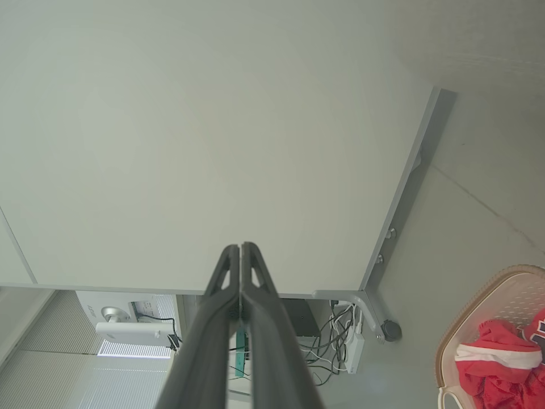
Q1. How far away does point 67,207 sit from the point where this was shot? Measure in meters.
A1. 0.727 meters

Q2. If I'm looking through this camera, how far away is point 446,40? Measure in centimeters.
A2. 23.5 centimeters

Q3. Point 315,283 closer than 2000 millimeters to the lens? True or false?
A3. true

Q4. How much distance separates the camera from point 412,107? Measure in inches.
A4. 28.3 inches

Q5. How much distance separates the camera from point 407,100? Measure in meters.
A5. 0.708 meters

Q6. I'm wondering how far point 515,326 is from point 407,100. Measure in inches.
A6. 19.8 inches

